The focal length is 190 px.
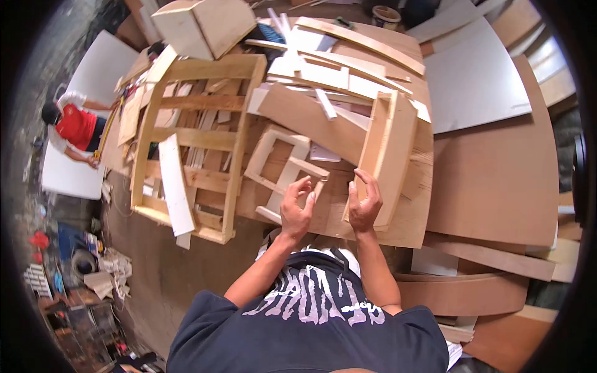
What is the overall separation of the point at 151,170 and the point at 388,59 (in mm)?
1366

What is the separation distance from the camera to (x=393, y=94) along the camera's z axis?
0.496 metres

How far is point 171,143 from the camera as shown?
722mm

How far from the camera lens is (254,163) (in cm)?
66.3

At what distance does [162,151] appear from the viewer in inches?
27.94

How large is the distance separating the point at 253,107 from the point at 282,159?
0.231 m

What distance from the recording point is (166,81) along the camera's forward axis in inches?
27.05

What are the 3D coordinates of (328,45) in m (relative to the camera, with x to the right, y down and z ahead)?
(0.161, -0.680, 0.782)

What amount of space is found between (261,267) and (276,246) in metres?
0.063

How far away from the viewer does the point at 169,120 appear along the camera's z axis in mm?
833

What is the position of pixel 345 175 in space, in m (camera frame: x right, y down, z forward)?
(0.194, -0.015, 0.740)

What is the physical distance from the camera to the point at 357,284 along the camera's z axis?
0.410 metres

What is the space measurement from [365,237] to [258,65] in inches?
28.73

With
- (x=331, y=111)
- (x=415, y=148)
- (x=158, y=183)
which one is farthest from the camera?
(x=158, y=183)

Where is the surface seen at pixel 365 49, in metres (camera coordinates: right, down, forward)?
(0.366, -0.689, 0.786)

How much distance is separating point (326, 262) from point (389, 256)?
0.978 meters

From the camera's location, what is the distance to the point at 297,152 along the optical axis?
728 millimetres

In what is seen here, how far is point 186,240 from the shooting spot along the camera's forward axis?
0.762m

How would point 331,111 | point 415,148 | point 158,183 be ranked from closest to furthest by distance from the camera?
point 331,111 → point 415,148 → point 158,183

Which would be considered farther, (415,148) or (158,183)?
(158,183)

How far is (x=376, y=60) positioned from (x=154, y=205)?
1353 millimetres
